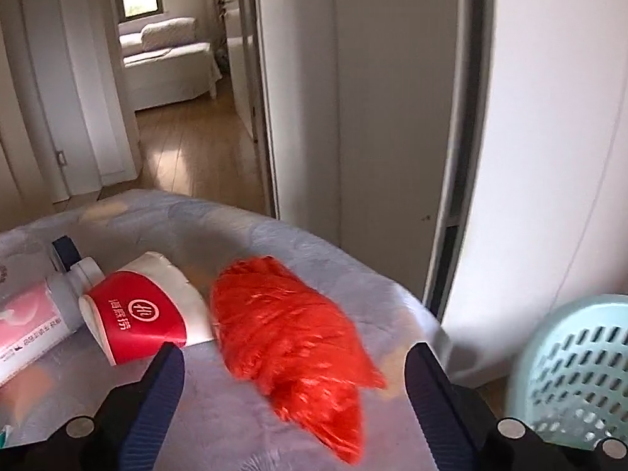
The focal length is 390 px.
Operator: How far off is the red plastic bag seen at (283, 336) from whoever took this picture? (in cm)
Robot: around 18.2 centimeters
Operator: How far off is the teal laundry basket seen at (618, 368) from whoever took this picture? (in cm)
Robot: around 27.5 centimeters
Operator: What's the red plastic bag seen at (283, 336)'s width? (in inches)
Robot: around 2.3 inches
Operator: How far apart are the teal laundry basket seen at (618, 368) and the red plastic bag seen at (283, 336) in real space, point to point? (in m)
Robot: around 0.348 meters
